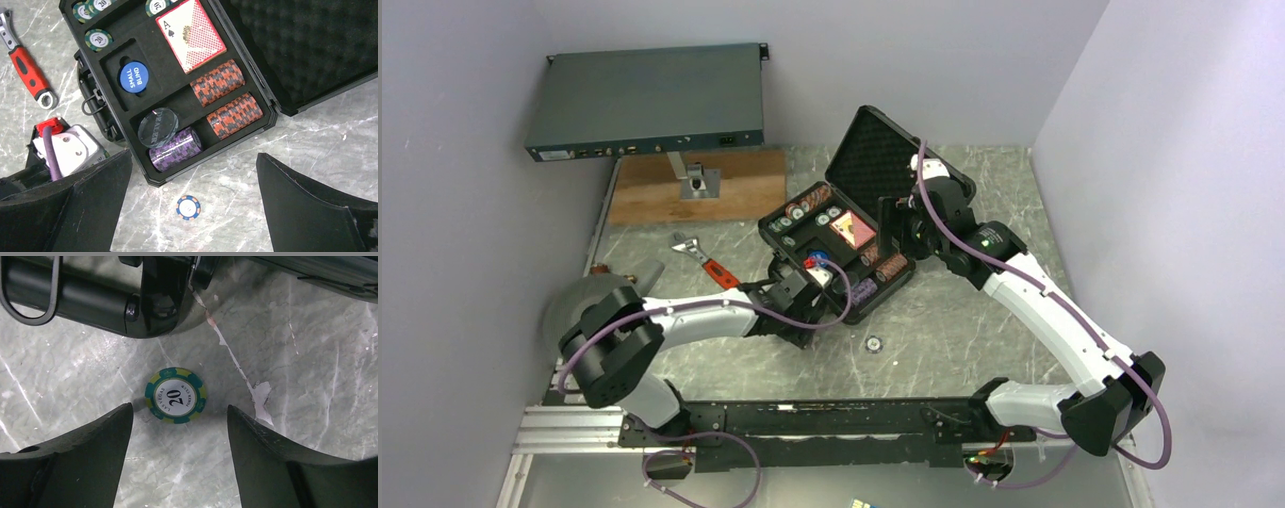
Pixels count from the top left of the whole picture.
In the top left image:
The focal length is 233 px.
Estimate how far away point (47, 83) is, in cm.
42.3
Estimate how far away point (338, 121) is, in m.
0.345
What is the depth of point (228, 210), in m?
0.373
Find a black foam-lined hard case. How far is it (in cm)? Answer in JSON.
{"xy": [319, 43], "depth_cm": 25.1}
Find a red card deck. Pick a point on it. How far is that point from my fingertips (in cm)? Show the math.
Where the fingertips would meet: at (192, 156), depth ≈ 14.9 cm
Red card deck: at (191, 33), depth ≈ 32.0 cm
Ahead = object depth - fingertip depth = 32.0 - 14.9 = 17.1 cm
Right of the fingertips ≈ -0.8 cm
Down from the fingertips ≈ -14.8 cm
Total distance = √(ahead² + right² + down²) = √(17.1² + (-0.8)² + (-14.8)²) = 22.6 cm
